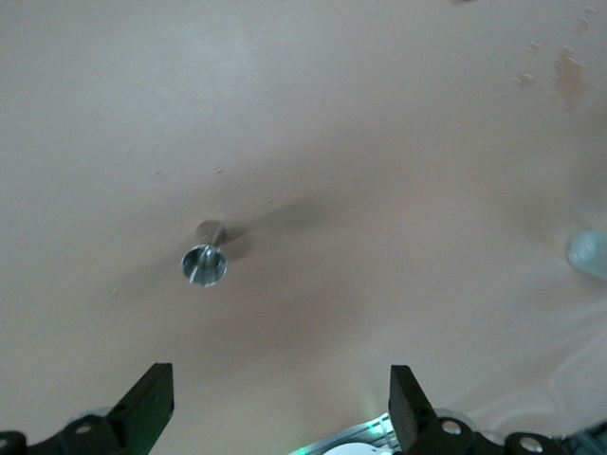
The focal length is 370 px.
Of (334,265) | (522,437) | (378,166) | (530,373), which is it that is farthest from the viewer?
(530,373)

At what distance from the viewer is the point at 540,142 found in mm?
555

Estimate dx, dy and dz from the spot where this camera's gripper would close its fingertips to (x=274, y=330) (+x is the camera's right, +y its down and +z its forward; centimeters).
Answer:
(-4.0, 9.2, 40.9)

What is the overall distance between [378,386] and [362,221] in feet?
1.011

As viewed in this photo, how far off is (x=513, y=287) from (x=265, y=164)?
0.474 m

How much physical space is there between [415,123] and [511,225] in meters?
0.241

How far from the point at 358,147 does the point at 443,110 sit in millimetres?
133

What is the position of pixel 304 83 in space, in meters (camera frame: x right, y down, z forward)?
(-0.003, -0.190, 0.471)

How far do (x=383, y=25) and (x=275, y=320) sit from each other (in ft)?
1.443

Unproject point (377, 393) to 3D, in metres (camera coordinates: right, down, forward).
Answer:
(0.126, 0.288, 0.649)

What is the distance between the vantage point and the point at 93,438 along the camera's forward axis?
9.7 cm

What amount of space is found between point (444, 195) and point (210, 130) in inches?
13.80

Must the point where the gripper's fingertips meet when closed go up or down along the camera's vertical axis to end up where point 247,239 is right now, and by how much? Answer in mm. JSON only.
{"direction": "up", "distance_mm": 51}

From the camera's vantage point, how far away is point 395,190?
538 mm

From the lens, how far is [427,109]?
1.670ft

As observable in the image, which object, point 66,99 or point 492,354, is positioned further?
point 492,354

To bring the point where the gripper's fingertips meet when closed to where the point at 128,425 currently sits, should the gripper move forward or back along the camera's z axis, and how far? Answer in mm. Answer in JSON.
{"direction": "back", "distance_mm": 50}

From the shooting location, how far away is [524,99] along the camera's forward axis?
52.9 centimetres

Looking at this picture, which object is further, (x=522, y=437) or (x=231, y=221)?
(x=231, y=221)

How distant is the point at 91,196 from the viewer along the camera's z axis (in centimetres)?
46.6

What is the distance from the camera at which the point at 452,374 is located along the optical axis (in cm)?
66.6

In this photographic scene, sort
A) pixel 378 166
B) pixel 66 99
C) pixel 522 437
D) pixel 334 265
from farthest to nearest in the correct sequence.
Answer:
pixel 334 265 > pixel 378 166 > pixel 66 99 > pixel 522 437

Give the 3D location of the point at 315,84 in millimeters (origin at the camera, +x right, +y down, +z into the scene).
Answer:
(11, -190, 473)

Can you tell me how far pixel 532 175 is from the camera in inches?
22.45

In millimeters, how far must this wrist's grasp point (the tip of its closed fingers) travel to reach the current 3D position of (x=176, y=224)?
379

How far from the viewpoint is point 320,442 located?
2.165ft

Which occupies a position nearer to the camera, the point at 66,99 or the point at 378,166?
the point at 66,99
